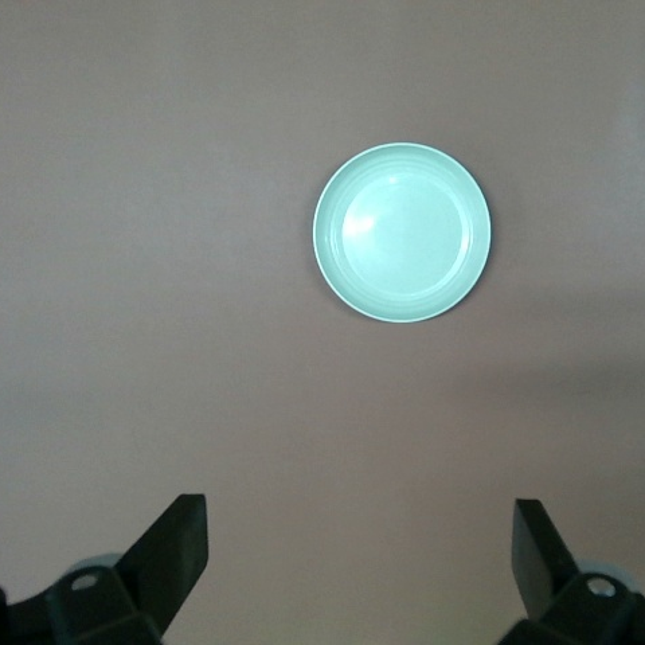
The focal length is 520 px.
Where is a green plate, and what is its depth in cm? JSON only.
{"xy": [403, 225], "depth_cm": 60.5}
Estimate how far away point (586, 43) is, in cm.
57.5
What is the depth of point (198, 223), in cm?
61.6
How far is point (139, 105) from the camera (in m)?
0.600
